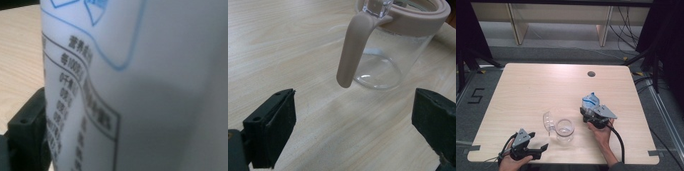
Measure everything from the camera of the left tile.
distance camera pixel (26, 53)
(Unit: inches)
From the lens, pixel (26, 53) is about 12.7 inches away.
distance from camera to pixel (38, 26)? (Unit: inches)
The z-distance from the camera to pixel (38, 26) is 16.7 inches.
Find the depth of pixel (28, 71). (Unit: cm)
In camera coordinates, pixel (28, 71) has a depth of 27.5 centimetres.
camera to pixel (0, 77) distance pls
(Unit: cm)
Pixel (0, 77) is at a depth of 26.1 centimetres.
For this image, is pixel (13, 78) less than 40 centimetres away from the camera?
Yes
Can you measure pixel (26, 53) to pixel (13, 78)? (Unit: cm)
As the crow flies, pixel (26, 53) to pixel (13, 78) is 7.4 centimetres.
